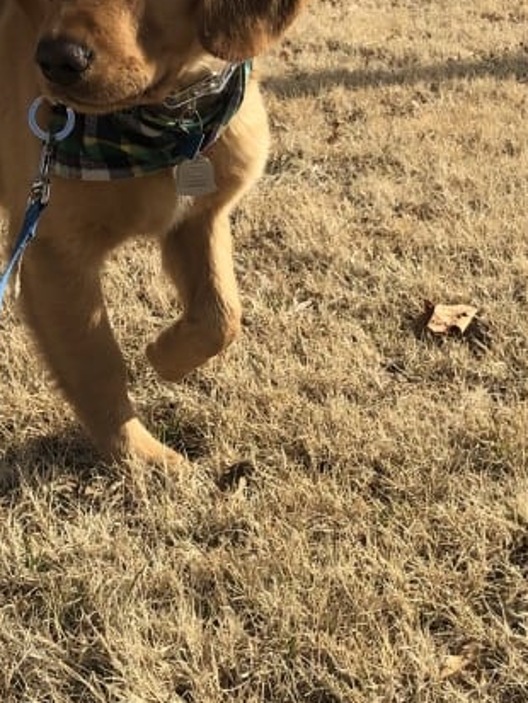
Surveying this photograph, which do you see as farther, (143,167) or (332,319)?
(332,319)

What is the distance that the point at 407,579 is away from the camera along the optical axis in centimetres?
259

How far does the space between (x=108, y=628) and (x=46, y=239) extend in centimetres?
89

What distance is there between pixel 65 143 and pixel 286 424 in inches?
39.2

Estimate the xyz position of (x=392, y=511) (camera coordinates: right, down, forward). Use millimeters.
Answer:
(299, 373, 2851)

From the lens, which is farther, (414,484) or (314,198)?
(314,198)

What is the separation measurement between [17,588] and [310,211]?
234 cm

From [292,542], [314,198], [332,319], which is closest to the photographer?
[292,542]

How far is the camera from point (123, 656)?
238 centimetres

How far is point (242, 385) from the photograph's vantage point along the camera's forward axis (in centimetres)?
343

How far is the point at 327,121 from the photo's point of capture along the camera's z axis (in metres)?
5.74

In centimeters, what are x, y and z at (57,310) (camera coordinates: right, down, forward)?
(-47, -9, 285)

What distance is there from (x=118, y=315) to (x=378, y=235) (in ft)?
3.55

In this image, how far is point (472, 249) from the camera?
4.30 meters

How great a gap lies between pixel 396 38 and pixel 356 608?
5.22 m

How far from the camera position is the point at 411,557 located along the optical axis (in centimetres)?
267

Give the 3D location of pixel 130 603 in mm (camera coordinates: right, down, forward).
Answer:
(-274, 519, 2520)

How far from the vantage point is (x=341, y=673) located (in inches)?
92.2

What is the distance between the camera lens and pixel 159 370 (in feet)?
10.6

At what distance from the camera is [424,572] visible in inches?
103

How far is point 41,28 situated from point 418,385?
1430 mm

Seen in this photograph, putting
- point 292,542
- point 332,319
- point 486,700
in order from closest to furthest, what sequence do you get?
point 486,700
point 292,542
point 332,319

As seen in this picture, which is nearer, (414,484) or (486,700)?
(486,700)
